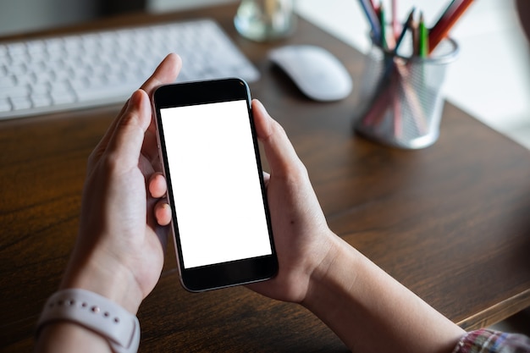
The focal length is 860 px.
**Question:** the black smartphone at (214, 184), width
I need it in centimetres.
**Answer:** 7 cm

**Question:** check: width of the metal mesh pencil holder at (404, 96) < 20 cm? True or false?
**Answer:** true

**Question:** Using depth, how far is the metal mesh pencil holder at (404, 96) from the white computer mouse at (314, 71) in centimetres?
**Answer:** 12 cm

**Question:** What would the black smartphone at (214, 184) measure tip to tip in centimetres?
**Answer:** 14 cm

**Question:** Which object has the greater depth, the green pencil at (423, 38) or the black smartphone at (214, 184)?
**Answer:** the green pencil

